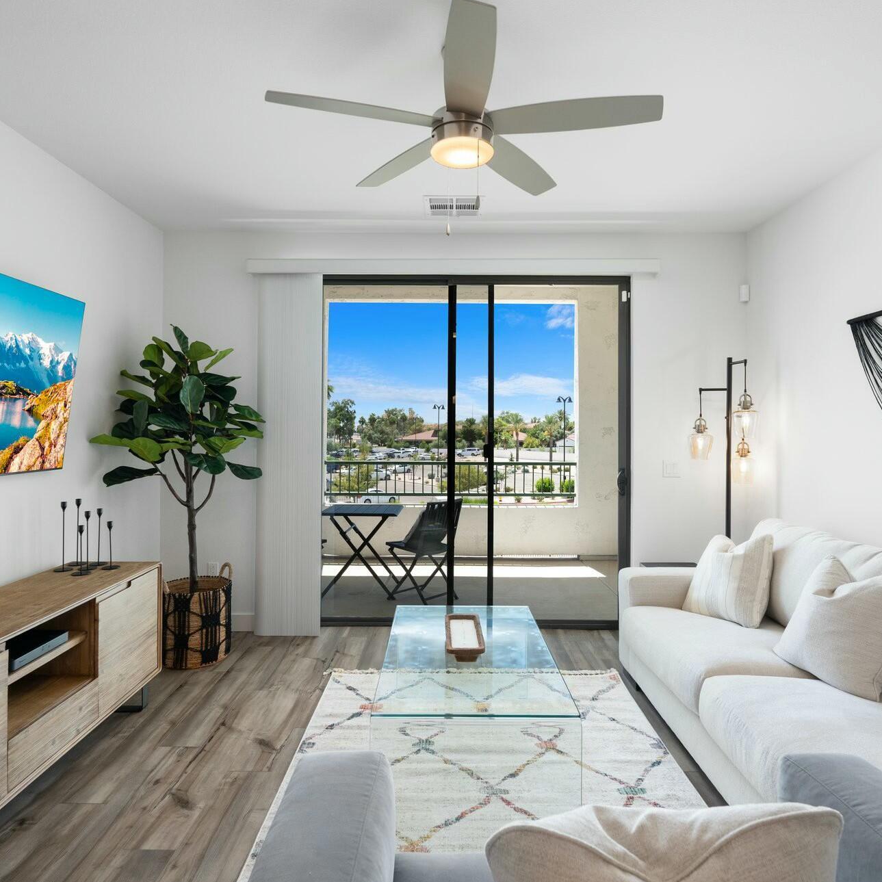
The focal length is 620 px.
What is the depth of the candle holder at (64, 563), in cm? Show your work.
Opposite edges: (66, 501), (58, 572)
Actual size ≈ 33.6 cm
Size in the image = √((66 − 58)² + (572 − 501)²) = 71 px
Distance from the camera = focal length × actual size ÷ size in the image = 620 × 33.6 ÷ 71 = 293.4 cm
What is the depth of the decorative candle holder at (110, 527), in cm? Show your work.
Opposite edges: (112, 521), (106, 570)
Actual size ≈ 23.7 cm
Size in the image = √((112 − 106)² + (570 − 521)²) = 49 px
Distance from the camera = focal length × actual size ÷ size in the image = 620 × 23.7 ÷ 49 = 299.9 cm
